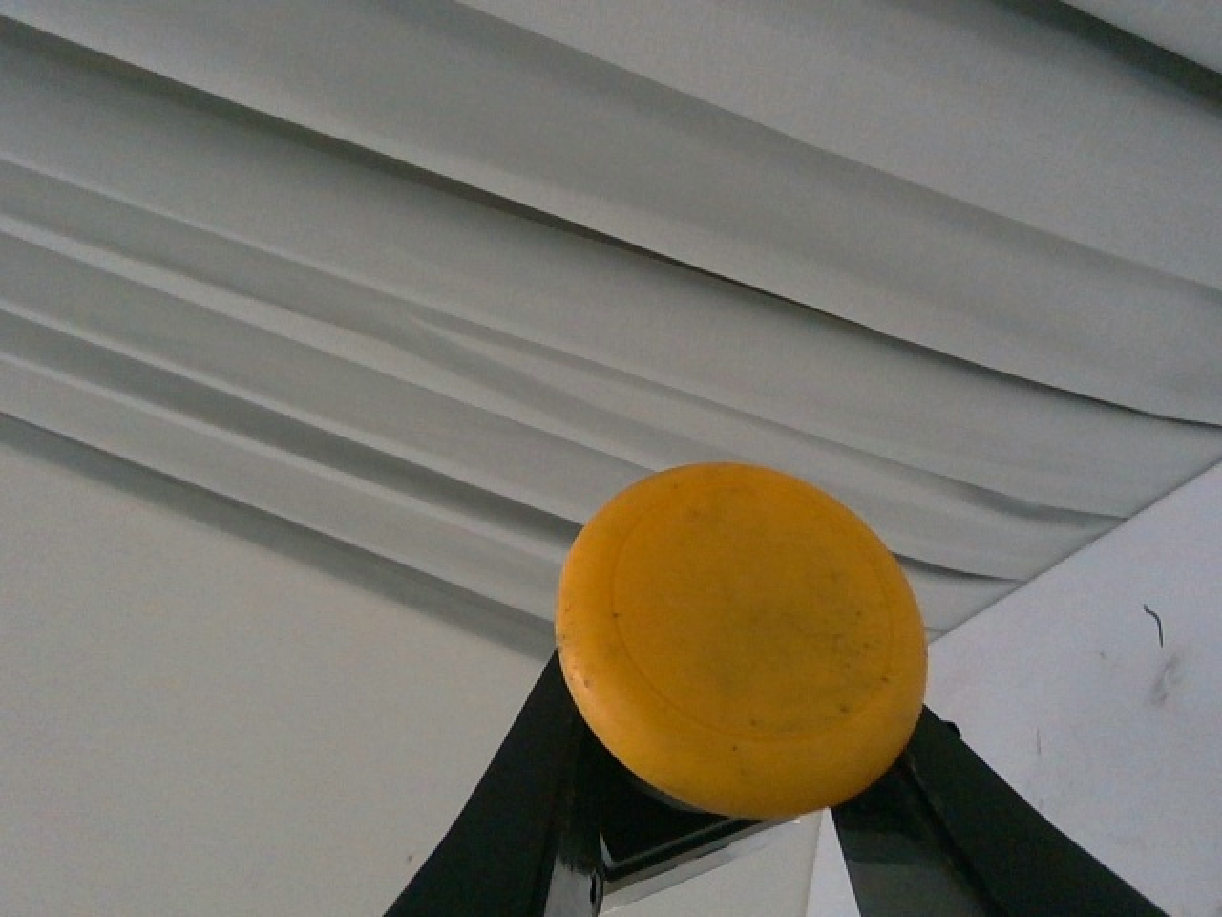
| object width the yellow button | 1.4 inches |
